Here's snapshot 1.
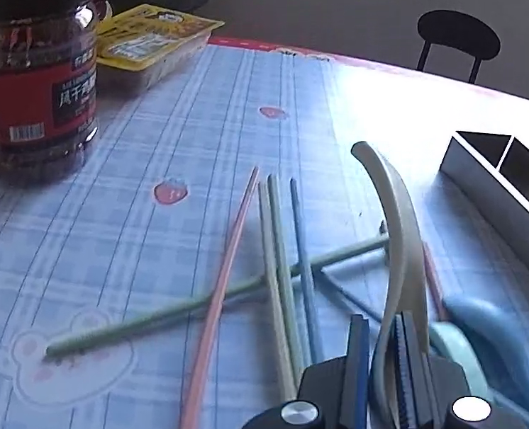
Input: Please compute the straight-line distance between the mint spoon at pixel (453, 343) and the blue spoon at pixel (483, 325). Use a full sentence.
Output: The segment joining the mint spoon at pixel (453, 343) and the blue spoon at pixel (483, 325) has a length of 23 millimeters.
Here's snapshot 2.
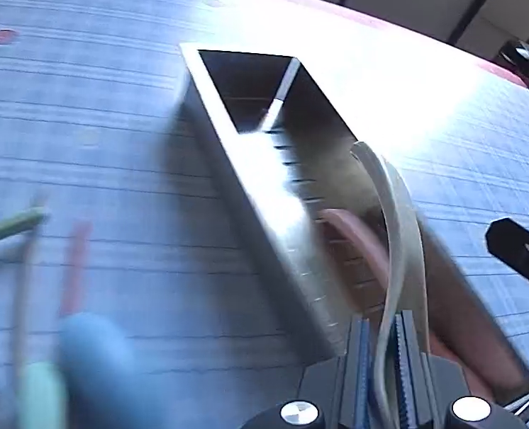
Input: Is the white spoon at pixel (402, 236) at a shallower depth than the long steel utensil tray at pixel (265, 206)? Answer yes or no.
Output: Yes
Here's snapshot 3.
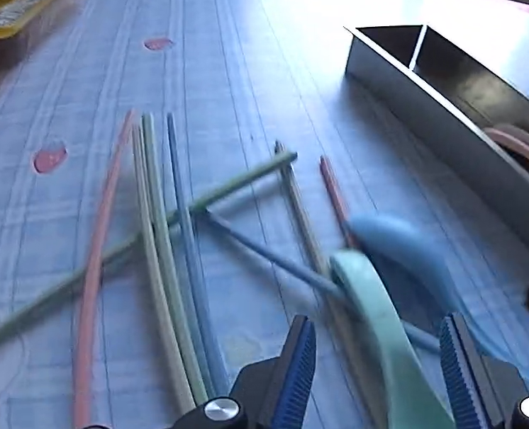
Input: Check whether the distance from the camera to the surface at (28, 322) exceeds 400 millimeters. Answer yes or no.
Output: No
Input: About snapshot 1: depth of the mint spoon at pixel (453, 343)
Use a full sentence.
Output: Looking through the camera, the mint spoon at pixel (453, 343) is about 203 millimeters away.
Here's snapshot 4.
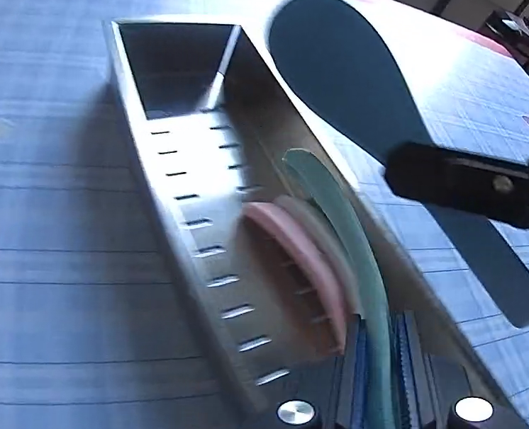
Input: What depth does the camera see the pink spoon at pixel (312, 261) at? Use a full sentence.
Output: The pink spoon at pixel (312, 261) lies at roughly 192 millimeters from the camera.
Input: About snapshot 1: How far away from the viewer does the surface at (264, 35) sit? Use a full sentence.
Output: The surface at (264, 35) appears at a camera distance of 1241 millimeters.
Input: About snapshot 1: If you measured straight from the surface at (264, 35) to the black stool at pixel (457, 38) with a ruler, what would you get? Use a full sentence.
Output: The 3D distance between the surface at (264, 35) and the black stool at pixel (457, 38) comes to 565 millimeters.
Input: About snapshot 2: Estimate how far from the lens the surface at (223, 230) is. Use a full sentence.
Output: The range from the camera to the surface at (223, 230) is 237 millimeters.
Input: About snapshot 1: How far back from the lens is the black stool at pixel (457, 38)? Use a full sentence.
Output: The z-distance from the camera to the black stool at pixel (457, 38) is 1066 millimeters.
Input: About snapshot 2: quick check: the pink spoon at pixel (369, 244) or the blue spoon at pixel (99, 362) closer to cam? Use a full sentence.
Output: From the camera's viewpoint, the closer of the pink spoon at pixel (369, 244) and the blue spoon at pixel (99, 362) is the blue spoon.
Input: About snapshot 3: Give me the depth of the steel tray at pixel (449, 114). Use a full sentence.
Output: The distance from the camera to the steel tray at pixel (449, 114) is 256 millimeters.
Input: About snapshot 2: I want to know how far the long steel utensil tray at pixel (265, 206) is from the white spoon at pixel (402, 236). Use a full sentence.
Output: The Euclidean distance from the long steel utensil tray at pixel (265, 206) to the white spoon at pixel (402, 236) measures 84 millimeters.
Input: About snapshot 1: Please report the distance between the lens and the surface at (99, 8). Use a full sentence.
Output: The surface at (99, 8) has a depth from the camera of 722 millimeters.
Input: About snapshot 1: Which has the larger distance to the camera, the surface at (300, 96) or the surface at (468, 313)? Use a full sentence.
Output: Comparing the surface at (468, 313) and the surface at (300, 96), the more distant object is the surface at (300, 96).
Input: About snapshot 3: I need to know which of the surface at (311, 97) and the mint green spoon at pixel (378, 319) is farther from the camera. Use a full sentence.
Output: Measured from the camera, the farther of the surface at (311, 97) and the mint green spoon at pixel (378, 319) is the surface at (311, 97).
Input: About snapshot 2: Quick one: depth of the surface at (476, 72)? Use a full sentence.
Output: The estimated depth of the surface at (476, 72) from the camera is 578 millimeters.
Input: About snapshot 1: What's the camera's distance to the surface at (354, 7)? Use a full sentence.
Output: The surface at (354, 7) appears at a camera distance of 1186 millimeters.
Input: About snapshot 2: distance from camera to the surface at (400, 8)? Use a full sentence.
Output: The photo places the surface at (400, 8) at a depth of 1284 millimeters.
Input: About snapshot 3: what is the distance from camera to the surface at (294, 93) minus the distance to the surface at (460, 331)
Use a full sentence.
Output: The depth of the surface at (294, 93) exceeds that of the surface at (460, 331) by 226 millimeters.
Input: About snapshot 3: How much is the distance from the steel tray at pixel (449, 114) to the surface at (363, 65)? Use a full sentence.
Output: The steel tray at pixel (449, 114) and the surface at (363, 65) are 98 millimeters apart.
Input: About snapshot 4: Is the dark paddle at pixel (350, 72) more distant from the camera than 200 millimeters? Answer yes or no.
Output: No
